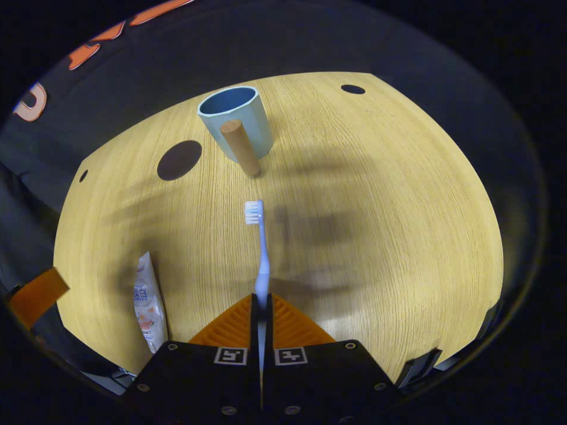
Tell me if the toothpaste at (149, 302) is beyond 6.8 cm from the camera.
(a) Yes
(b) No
a
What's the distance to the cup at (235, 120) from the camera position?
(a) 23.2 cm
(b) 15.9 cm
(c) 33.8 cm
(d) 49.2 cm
b
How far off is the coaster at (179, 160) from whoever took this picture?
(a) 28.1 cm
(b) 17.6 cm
a
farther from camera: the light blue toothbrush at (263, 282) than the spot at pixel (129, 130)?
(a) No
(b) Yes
a
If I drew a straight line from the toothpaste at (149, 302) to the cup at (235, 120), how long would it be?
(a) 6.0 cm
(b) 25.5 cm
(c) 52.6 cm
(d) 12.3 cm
b
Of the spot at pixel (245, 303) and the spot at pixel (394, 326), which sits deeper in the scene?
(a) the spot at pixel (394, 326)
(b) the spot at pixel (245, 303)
a
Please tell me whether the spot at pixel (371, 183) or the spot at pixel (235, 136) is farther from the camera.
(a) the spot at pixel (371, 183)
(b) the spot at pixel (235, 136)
a
